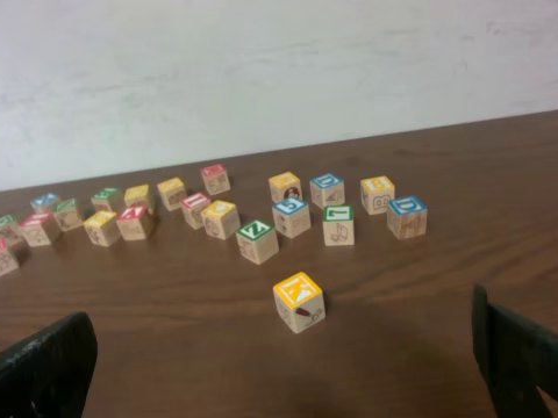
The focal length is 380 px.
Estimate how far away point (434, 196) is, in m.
0.44
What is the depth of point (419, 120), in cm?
60.4
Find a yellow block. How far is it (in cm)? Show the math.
Pixel: (298, 289)
Endpoints: (282, 298), (313, 281)
Apparent size = √((313 − 282)² + (298 − 281)²) = 35 px
True size ≈ 2.9 cm
Distance from the camera = focal length × true size ÷ apparent size = 380 × 2.9 ÷ 35 = 31.5 cm
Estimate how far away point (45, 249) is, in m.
0.47
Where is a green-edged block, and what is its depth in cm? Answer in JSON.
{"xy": [256, 228], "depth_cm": 38.2}
